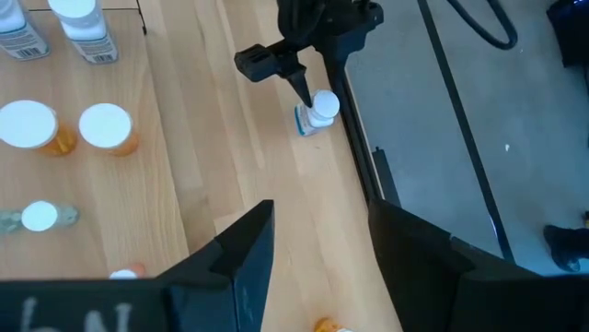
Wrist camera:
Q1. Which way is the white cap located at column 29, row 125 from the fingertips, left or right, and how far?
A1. 252 mm to the left

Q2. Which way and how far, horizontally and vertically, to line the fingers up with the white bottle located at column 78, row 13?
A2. 215 mm to the left; 93 mm up

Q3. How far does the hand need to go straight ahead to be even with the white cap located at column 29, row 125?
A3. 169 mm

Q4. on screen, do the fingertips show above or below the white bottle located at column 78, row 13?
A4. below

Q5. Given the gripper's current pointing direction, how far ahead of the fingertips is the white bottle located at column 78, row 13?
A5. 218 mm

